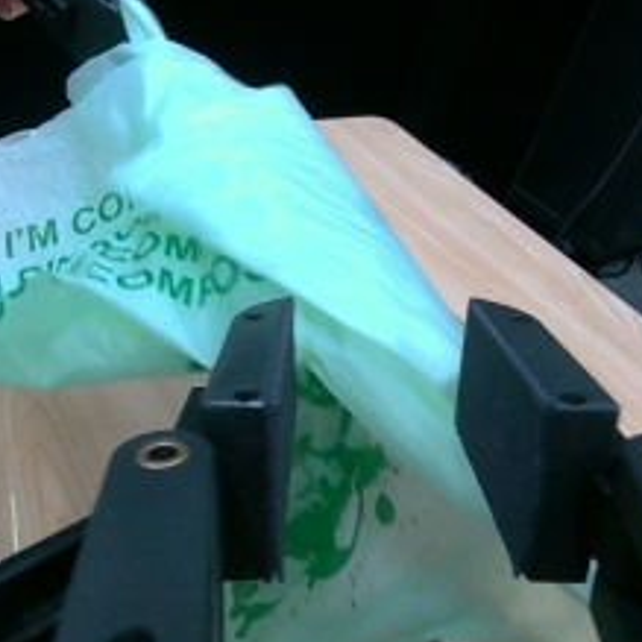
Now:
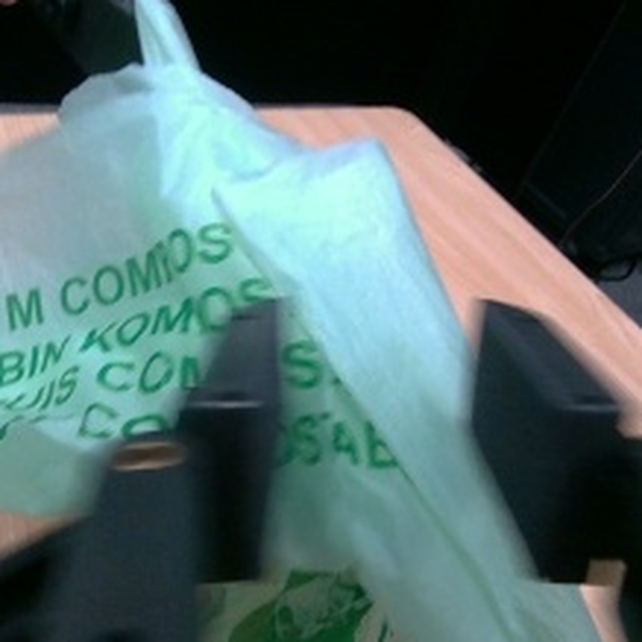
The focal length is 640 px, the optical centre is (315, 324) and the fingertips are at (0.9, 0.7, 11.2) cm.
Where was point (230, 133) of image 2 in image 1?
[199, 76]
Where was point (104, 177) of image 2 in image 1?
[108, 126]
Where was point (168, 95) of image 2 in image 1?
[151, 57]
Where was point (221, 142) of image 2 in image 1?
[192, 81]
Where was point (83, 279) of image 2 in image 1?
[92, 207]
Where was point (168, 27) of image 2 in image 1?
[147, 16]
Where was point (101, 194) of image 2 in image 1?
[106, 140]
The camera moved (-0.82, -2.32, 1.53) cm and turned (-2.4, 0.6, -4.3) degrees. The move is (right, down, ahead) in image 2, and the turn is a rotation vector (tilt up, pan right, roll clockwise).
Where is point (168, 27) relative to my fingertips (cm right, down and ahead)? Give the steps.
Match in image 1: (147, 16)
Lens distortion: small
Without the rotation = (147, 16) rotated by (2.4, -0.6, 4.3) degrees = (161, -31)
Parallax in y = -31 - 27 = -58 px
Pixels from centre = -31 - 324 = -355 px
Depth = (focal length * move down - pixels from centre * move ahead) / parallax = (640 * (-2.32) - (-355) * 1.53) / (-58) = (-1484.8 - (-543.15)) / (-58) = -941.65 / (-58) = 16.2 cm
Right of the camera = (x - centre x) * depth / focal length = (168 - 315) * 16.2 / 640 = -3.7 cm
Down from the camera = (y - centre y) * depth / focal length = (27 - 324) * 16.2 / 640 = -7.5 cm
From the fingertips = (right, down, depth) - fingertips = (-3.7, -7.5, 16.2) - (0.9, 0.7, 11.2) = (-4.6, -8.2, 5.0) cm
If I closed now, would that point be between the fingertips? no
